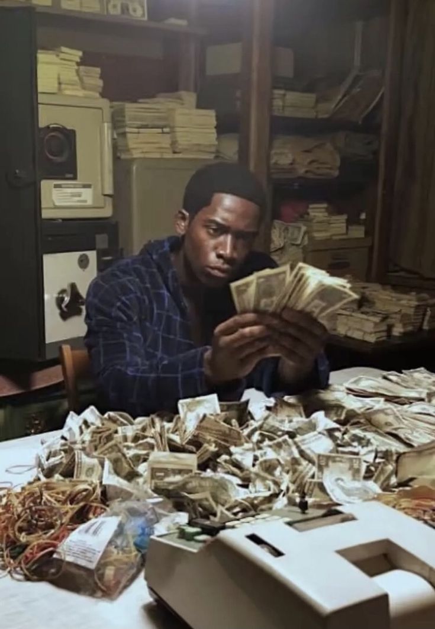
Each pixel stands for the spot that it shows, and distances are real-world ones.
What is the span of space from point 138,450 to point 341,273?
238 cm

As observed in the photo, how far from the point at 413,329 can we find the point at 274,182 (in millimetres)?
797

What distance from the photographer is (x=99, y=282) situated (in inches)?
72.3

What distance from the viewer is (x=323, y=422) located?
4.28ft

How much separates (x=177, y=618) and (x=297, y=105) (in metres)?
2.60

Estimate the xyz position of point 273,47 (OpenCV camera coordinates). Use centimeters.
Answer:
(22, -103, 307)

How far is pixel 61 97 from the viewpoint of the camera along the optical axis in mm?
2600

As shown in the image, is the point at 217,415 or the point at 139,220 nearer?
the point at 217,415

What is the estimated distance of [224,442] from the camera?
3.98ft

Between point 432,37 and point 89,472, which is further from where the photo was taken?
point 432,37

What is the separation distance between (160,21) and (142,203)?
86 centimetres

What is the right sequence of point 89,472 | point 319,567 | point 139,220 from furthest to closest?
point 139,220 → point 89,472 → point 319,567

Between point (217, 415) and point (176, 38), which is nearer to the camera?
point (217, 415)

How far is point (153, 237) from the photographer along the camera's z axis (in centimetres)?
292

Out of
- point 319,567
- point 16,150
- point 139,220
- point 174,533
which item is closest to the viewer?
point 319,567

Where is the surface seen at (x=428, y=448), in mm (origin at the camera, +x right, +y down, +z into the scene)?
(314, 198, 1181)

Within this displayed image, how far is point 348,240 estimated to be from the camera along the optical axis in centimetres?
344

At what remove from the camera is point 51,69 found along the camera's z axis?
2631mm

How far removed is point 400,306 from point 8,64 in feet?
5.43

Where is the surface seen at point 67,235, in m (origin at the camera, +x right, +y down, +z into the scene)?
(-0.50, -0.26, 2.64)

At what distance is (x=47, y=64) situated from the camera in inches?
103

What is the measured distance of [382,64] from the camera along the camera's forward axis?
3.39 metres

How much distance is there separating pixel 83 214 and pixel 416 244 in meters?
1.47
